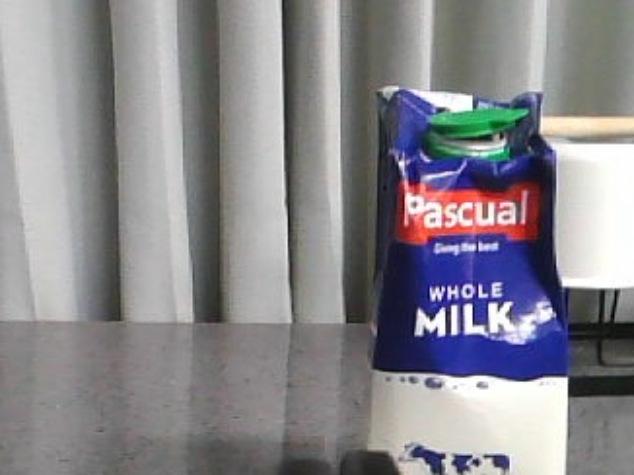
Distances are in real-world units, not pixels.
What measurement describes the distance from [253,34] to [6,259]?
0.874 ft

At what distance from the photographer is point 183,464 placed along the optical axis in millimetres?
508

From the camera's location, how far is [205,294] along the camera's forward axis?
814mm

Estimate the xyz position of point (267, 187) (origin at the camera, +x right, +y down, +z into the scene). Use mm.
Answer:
(-40, -40, 776)

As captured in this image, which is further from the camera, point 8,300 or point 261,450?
point 8,300

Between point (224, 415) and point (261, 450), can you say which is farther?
point (224, 415)

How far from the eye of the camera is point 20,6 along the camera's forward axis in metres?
0.746

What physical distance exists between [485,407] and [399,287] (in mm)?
51

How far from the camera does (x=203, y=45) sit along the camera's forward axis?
777 millimetres

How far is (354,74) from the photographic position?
0.793m

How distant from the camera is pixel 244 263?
78.8 cm

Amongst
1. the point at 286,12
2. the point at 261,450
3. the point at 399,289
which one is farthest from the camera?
the point at 286,12

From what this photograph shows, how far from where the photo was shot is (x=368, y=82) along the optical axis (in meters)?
0.795

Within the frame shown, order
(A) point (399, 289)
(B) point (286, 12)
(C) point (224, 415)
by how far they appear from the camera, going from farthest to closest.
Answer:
(B) point (286, 12)
(C) point (224, 415)
(A) point (399, 289)

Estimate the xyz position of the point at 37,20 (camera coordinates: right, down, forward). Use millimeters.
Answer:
(-215, -167, 757)

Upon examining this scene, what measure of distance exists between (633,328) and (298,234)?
277 mm

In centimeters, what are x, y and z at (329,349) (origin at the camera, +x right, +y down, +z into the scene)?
(1.0, 8.5, 72.0)

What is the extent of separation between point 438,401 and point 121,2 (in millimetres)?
524

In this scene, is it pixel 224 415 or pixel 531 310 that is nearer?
pixel 531 310

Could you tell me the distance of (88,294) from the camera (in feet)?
2.650

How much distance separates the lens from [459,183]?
1.041 feet

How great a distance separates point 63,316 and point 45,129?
0.153m

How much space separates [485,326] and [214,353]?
410 mm
